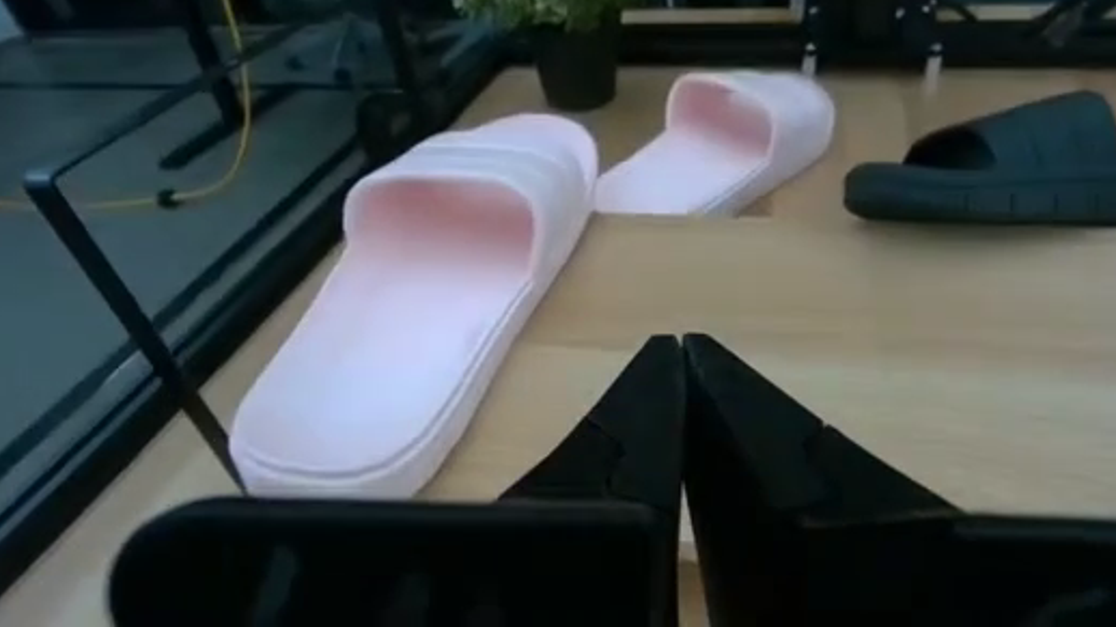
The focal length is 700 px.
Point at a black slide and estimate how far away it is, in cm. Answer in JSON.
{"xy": [1020, 166], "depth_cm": 35.1}
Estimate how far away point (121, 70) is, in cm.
354.1
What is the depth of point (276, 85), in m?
3.417
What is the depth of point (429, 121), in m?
0.611
